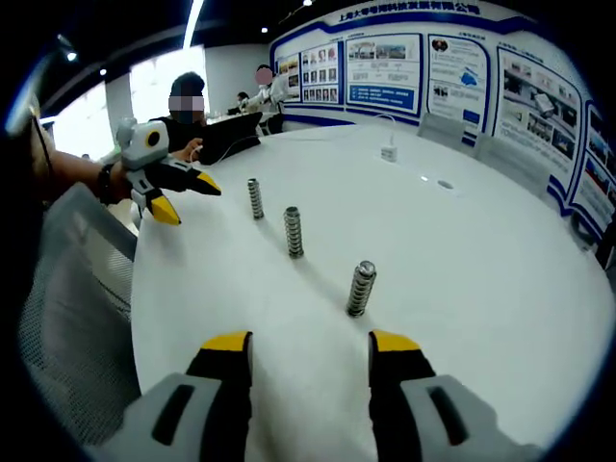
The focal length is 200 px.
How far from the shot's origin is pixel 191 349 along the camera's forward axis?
13.4 centimetres

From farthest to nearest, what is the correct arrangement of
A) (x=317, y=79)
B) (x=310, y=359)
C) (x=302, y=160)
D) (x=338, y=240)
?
(x=317, y=79) > (x=302, y=160) > (x=338, y=240) > (x=310, y=359)

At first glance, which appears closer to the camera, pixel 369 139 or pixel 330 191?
pixel 330 191

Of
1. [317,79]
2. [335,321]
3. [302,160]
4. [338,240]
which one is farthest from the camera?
[317,79]

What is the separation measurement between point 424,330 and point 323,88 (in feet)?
11.48

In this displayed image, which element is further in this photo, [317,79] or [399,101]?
[317,79]

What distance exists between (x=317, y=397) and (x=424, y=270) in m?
0.17

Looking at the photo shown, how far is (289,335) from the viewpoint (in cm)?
15.2

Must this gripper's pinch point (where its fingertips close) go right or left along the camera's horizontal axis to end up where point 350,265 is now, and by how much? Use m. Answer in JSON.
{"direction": "right", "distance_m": 0.037}

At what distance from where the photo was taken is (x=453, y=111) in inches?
52.53

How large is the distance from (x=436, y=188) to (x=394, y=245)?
243 millimetres

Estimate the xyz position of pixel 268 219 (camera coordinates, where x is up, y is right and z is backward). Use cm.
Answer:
(2.5, -6.1, -27.9)

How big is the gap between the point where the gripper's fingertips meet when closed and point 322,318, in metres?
0.04

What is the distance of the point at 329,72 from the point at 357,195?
125.52 inches

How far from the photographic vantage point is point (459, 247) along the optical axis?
22.5cm

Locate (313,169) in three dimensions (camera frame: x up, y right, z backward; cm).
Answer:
(14.7, 0.3, -42.4)

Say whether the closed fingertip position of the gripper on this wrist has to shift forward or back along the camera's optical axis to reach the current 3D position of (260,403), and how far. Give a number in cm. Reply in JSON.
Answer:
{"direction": "back", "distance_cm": 2.0}

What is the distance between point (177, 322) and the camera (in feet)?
0.50

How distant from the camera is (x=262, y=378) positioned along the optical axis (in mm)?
122

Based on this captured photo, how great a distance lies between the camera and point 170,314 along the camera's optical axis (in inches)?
6.27

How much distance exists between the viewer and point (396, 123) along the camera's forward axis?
2.00 meters

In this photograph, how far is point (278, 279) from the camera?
198 mm

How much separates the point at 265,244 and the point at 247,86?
4.47 m

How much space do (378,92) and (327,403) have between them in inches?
109.16

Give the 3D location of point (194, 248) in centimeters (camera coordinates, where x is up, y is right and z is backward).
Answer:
(-1.5, -15.3, -23.5)

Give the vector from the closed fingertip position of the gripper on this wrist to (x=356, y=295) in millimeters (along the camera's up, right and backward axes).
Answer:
(18, 30, -21)

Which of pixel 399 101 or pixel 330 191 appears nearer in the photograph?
pixel 330 191
